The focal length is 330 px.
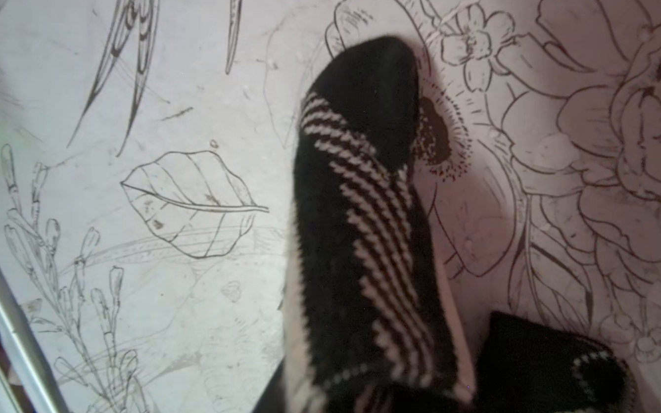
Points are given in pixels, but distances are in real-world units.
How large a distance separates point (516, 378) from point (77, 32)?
19.8 centimetres

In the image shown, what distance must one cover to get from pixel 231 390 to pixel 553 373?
12.0cm

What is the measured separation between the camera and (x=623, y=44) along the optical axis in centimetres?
9.2

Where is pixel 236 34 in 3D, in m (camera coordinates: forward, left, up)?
(0.117, 0.033, 0.058)

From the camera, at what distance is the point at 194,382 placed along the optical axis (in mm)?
148

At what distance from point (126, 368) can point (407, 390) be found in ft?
0.443

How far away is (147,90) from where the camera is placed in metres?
0.128

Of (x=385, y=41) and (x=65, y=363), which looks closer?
(x=385, y=41)

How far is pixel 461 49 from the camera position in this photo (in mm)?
102

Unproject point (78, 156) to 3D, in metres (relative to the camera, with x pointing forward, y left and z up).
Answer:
(0.139, 0.100, 0.020)

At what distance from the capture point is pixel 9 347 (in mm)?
162

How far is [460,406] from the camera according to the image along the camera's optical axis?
0.071 m

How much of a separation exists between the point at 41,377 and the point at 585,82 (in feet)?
0.790

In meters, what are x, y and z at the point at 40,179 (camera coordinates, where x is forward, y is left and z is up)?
(0.145, 0.118, 0.011)

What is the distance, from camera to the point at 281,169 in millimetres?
123

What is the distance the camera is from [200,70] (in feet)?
0.400

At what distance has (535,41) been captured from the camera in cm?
9.7

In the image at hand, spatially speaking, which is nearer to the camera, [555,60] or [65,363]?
[555,60]

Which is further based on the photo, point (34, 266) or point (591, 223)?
point (34, 266)

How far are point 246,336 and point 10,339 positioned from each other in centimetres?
10.8

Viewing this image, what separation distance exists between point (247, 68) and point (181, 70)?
0.026m
